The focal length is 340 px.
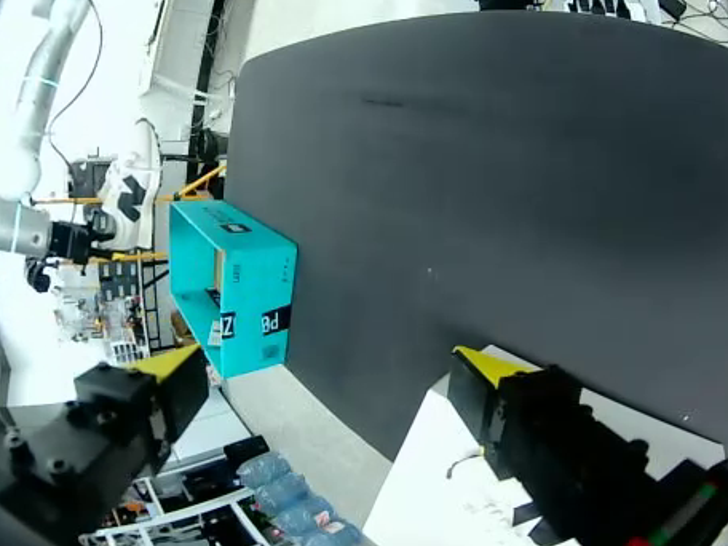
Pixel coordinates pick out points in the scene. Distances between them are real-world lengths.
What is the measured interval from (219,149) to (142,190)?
6.739 feet

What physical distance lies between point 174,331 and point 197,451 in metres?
1.321

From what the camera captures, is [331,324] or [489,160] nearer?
[489,160]

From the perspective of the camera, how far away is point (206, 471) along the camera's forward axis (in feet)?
7.807

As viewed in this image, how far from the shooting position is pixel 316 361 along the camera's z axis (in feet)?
2.146

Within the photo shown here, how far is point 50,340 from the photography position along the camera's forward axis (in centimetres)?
234.1

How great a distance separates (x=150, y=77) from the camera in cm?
186.2

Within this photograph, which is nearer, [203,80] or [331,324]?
[331,324]

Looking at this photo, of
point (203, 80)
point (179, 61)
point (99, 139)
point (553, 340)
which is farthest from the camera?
point (203, 80)

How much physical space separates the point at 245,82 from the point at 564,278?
83.2cm

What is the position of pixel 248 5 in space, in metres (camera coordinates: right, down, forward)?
(-0.946, -2.303, 2.099)

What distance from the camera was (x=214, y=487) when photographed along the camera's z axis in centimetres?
227.4

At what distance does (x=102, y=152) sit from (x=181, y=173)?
863mm

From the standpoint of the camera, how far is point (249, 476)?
2.240 metres

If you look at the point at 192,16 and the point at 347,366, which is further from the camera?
the point at 192,16

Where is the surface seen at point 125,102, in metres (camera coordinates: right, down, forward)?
(-2.126, -1.492, 2.168)

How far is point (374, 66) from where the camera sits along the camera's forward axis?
0.446 metres

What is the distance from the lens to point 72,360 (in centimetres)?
257.0

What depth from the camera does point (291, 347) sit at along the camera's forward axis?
71.1 centimetres

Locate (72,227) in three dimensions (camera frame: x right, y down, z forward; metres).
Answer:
(-0.557, -0.071, 0.463)

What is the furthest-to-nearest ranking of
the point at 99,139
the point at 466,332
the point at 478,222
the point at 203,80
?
the point at 203,80 > the point at 99,139 > the point at 466,332 > the point at 478,222

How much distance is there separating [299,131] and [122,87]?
9.346 feet

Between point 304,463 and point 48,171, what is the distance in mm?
3290
